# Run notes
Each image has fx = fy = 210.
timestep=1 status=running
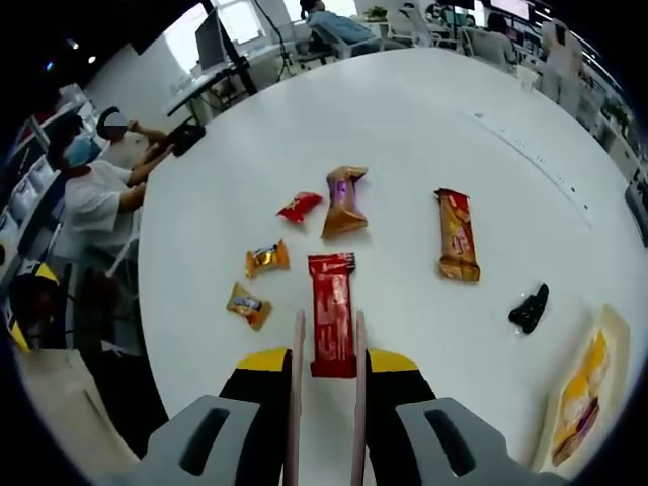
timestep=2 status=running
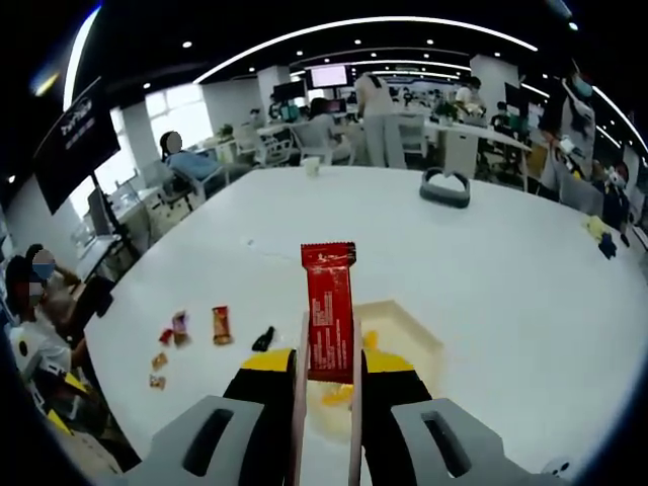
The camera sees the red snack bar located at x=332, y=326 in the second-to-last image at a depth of 143mm.
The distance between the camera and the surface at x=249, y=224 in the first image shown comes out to 221mm.
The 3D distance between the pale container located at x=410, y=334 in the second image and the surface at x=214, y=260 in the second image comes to 491mm.
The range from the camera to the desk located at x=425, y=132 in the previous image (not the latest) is 232mm.
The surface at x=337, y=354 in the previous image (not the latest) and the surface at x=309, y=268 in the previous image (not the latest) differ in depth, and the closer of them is the surface at x=337, y=354 in the previous image (not the latest).
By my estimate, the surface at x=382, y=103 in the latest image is 1705mm from the camera.
